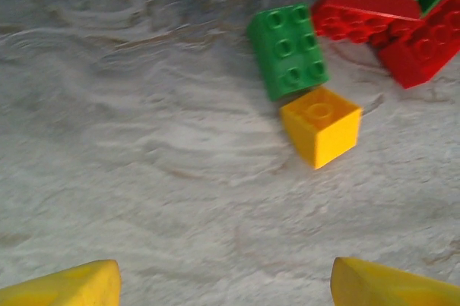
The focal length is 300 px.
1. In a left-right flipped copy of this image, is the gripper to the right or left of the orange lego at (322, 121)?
Right.
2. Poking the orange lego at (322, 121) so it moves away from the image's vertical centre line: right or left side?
Left.
